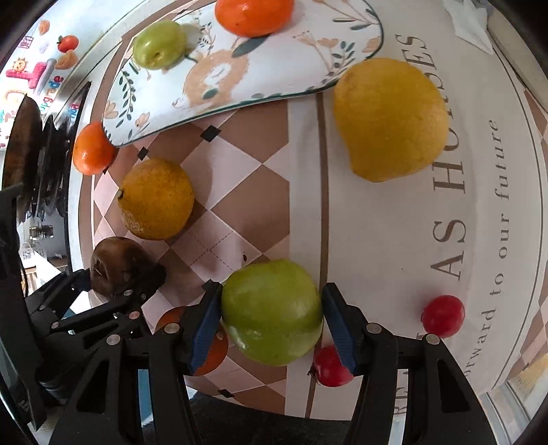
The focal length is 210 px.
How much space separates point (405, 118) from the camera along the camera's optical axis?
6.2cm

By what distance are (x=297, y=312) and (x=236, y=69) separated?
0.171 m

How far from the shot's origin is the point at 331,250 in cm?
12.7

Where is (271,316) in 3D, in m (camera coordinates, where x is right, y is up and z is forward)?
(0.000, -0.037, 0.088)

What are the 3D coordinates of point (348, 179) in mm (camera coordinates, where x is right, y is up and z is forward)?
(46, 32, 120)

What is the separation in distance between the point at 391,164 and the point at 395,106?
27 millimetres

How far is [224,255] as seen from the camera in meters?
0.149

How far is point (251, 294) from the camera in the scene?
0.092 metres

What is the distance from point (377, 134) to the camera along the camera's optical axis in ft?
0.233

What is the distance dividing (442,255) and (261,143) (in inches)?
5.65

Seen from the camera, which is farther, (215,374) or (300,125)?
(215,374)

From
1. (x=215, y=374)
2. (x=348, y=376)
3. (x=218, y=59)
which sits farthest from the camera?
(x=215, y=374)

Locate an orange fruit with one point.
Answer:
(212, 346)

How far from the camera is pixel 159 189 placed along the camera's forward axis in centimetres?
11.1

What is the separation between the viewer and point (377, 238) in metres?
0.118

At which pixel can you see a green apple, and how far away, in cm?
(272, 309), 8.8 cm

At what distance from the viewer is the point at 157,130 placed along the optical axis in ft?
0.412

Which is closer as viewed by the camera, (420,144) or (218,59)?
(420,144)

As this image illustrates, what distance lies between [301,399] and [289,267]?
0.448 ft
